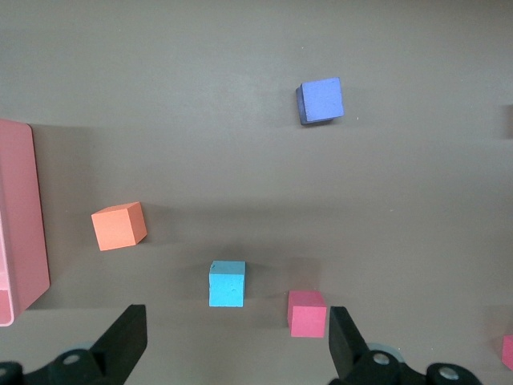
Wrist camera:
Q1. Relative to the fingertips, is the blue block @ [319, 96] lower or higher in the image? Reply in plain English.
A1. The blue block @ [319, 96] is higher in the image.

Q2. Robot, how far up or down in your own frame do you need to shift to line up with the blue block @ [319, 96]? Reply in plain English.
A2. Offset is 18.6 centimetres up.

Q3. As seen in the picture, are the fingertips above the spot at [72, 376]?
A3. Yes.

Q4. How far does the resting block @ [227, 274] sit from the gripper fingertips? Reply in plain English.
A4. 35.6 centimetres away.

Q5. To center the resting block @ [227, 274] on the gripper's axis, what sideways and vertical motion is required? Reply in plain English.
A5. The in-plane displacement from the gripper axis to the resting block @ [227, 274] amounts to 4.3 centimetres to the left and 9.7 centimetres down.

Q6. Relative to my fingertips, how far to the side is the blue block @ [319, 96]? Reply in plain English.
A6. 10.2 centimetres to the right to line up with the blue block @ [319, 96].

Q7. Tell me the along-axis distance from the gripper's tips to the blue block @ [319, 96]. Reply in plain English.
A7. Roughly 32.8 centimetres.

